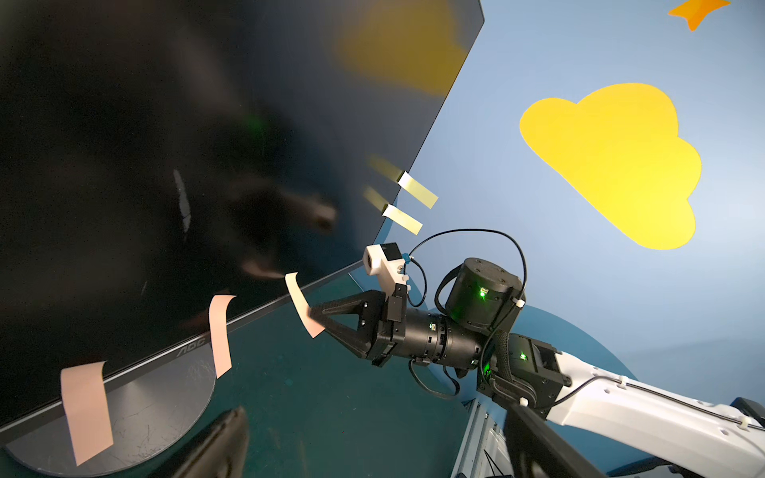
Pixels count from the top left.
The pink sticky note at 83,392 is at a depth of 16.8 cm.
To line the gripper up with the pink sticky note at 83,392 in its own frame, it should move 18.5 cm to the left and 5.7 cm down.
